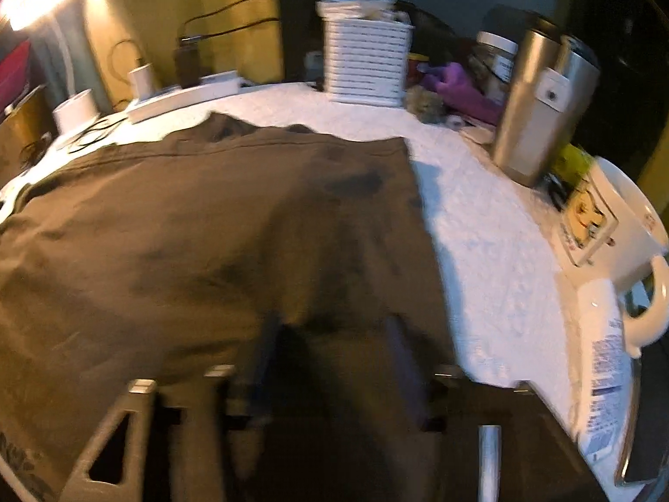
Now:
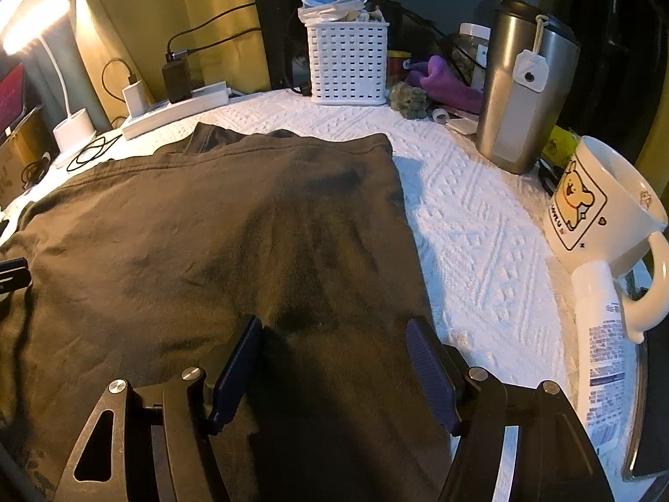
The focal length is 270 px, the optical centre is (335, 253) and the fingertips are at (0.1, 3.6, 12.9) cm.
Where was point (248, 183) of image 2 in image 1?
[266, 178]
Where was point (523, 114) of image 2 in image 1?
[541, 130]
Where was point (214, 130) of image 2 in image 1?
[227, 120]
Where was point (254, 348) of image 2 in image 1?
[276, 350]
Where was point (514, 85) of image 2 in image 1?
[536, 102]
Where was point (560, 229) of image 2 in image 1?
[569, 245]
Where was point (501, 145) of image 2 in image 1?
[516, 158]
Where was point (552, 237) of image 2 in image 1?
[560, 253]
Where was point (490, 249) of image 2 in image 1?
[503, 260]
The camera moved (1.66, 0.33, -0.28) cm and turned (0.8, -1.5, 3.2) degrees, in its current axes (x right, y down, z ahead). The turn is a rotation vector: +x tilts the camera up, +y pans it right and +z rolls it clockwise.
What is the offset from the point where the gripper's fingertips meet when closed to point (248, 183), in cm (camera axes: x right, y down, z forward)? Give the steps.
Same point in image 1: (266, 178)
Lens distortion: too large to triangulate
Depth ≈ 17.7 cm
Right of the camera ≈ -6.1 cm
Down from the camera ≈ -4.8 cm
Offset = (right, down, depth) - fingertips = (-6.1, -4.8, 17.7) - (0.1, 3.6, 12.9) = (-6.2, -8.4, 4.8) cm
If I closed now, would that point be between the fingertips? no
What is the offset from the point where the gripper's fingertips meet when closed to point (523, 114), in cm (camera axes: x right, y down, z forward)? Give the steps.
Same point in image 1: (541, 130)
Lens distortion: too large to triangulate
Depth ≈ 15.6 cm
Right of the camera ≈ 15.1 cm
Down from the camera ≈ -11.2 cm
Offset = (right, down, depth) - fingertips = (15.1, -11.2, 15.6) - (0.1, 3.6, 12.9) = (15.0, -14.8, 2.7) cm
If I closed now, would that point be between the fingertips? no
